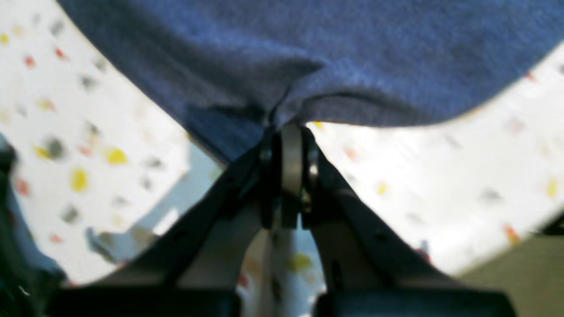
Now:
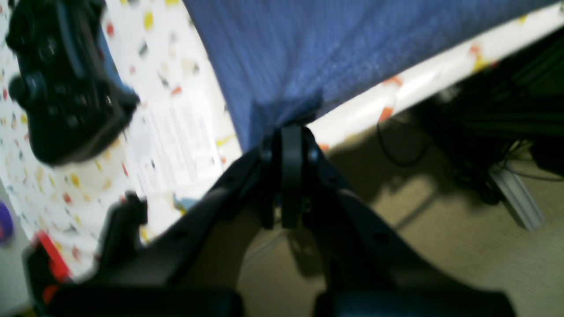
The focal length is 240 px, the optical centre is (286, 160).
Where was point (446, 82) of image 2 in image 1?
[492, 244]
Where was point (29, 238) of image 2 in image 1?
out of view
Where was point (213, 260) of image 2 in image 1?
on the gripper
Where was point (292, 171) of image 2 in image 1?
moved
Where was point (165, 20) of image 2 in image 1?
[58, 179]
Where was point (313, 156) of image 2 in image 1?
on the gripper
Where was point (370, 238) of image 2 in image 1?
on the gripper
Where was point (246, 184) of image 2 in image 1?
on the gripper
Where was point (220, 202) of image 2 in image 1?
on the gripper
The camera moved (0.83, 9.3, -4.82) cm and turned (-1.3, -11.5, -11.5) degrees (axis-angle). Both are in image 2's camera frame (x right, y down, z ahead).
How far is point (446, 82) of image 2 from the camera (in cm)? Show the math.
Same point in image 1: (492, 244)
Lens distortion: small
Corrected for the turn = (492, 244) rotated by (1.3, 11.5, 11.5) degrees = (564, 309)
Shift in y = 309 - 82 = 227 px
Pixels from centre = 309 - 160 = 149 px
Depth = (focal length · move down - pixels from centre · move ahead) / shift = (240 · 9.3 - 149 · (-4.82)) / 227 = (2232 - (-718.18)) / 227 = 2950.18 / 227 = 13.0 cm
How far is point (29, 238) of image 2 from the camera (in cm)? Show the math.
Same point in image 1: out of view, so can't triangulate
Depth by eye ≈ 28.1 cm
